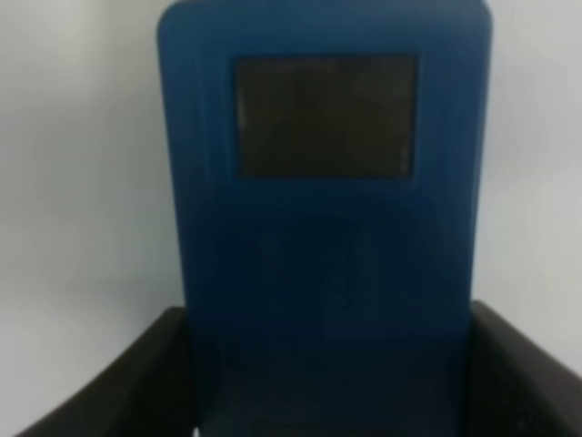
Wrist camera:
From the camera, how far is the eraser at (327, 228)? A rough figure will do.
10 centimetres.
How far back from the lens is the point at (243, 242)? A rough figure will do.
10 centimetres.
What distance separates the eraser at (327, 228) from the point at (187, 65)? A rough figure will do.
4 centimetres.
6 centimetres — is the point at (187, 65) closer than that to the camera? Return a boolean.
False
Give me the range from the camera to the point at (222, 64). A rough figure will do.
9 centimetres.
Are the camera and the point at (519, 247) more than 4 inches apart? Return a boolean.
True
